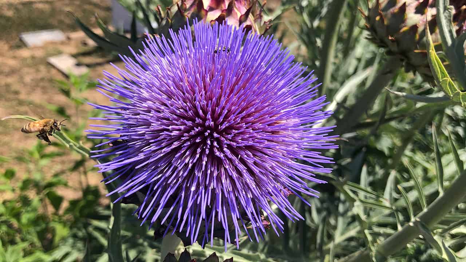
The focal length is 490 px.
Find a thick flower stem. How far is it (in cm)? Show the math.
Position in the image: (368, 95)
Endpoints: (338, 134), (399, 58)
Size in the image = √((399 − 338)² + (134 − 58)²) = 97 px
True size ≈ 6.8 cm
Distance = focal length × true size ÷ size in the image = 490 × 6.8 ÷ 97 = 34.4 cm
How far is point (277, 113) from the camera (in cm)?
25.0
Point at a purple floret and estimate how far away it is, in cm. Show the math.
Position in the image: (213, 132)
Endpoints: (92, 104), (334, 147)
Size in the image = √((334 − 92)² + (147 − 104)²) = 246 px
True size ≈ 12.2 cm
Distance = focal length × true size ÷ size in the image = 490 × 12.2 ÷ 246 = 24.3 cm
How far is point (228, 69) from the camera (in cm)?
24.8
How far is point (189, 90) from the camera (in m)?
0.247
